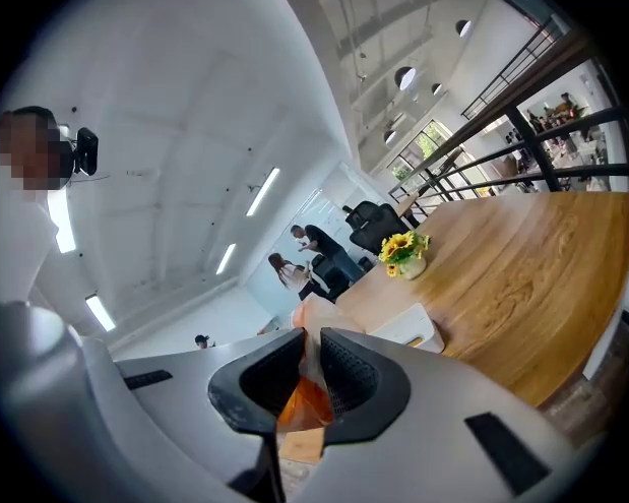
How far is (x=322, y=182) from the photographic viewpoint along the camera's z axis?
3.663 meters

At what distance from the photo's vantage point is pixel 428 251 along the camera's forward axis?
1.844 feet

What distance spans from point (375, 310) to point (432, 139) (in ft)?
24.427

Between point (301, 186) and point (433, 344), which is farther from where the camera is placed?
point (301, 186)

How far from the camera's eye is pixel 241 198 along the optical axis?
3489 mm

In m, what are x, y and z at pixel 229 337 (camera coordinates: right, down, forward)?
(-2.530, 2.566, 3.828)

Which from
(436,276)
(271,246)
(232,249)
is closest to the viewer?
(436,276)

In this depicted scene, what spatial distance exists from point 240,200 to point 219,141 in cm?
155.9

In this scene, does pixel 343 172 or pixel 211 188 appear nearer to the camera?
pixel 211 188

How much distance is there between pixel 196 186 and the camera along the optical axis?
2.425 meters

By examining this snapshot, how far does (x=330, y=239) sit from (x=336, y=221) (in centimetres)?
160.0

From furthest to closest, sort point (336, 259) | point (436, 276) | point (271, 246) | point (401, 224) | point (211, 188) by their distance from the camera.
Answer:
point (271, 246) > point (211, 188) > point (336, 259) > point (401, 224) > point (436, 276)

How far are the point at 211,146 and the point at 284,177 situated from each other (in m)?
2.039

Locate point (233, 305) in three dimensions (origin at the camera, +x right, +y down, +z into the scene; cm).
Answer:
(-272.9, 181.1, 461.9)

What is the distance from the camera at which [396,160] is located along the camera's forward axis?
17.137 ft

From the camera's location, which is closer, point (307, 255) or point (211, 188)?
point (211, 188)

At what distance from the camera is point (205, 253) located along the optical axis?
4.168 meters

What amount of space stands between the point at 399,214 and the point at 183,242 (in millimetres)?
4477

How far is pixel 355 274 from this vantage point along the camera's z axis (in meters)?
2.166

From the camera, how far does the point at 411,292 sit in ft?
1.554

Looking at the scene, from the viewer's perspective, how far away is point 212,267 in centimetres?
463.8

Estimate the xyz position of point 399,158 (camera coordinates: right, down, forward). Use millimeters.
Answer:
(3444, -3775, 5158)

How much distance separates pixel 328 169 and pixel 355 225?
2.790m
